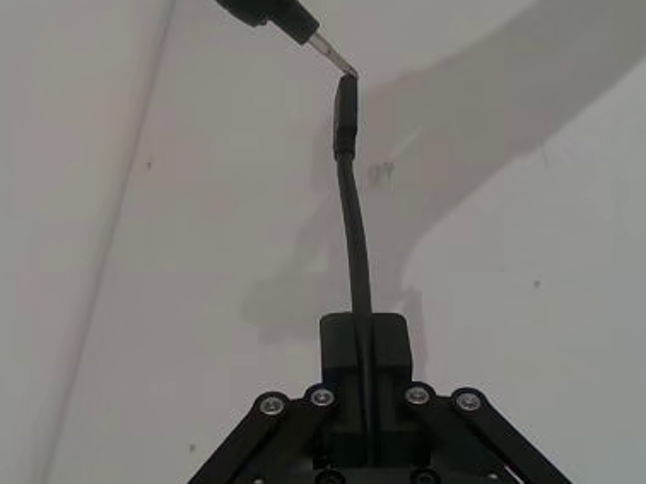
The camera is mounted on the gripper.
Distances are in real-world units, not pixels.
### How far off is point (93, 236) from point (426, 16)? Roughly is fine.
348 millimeters.

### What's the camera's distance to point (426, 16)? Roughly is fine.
428 millimeters.

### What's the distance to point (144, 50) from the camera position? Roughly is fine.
702 millimeters.

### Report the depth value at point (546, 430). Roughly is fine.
231 millimeters.

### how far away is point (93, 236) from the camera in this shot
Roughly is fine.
599 millimeters.

